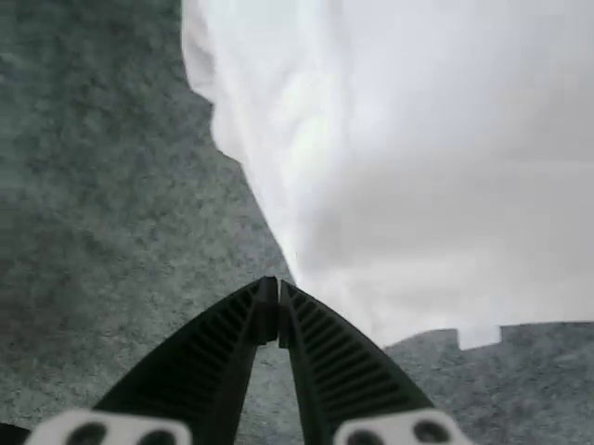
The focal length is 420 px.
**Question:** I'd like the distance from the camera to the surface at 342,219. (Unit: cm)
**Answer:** About 15.6 centimeters

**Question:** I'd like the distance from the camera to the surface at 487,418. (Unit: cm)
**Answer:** About 22.2 centimeters

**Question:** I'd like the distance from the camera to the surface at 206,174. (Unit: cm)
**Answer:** About 14.8 centimeters

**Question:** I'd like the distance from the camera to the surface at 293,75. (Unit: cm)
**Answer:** About 12.7 centimeters

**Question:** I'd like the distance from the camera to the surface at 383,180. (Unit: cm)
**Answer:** About 14.6 centimeters

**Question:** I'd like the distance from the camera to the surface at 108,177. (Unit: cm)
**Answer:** About 15.1 centimeters

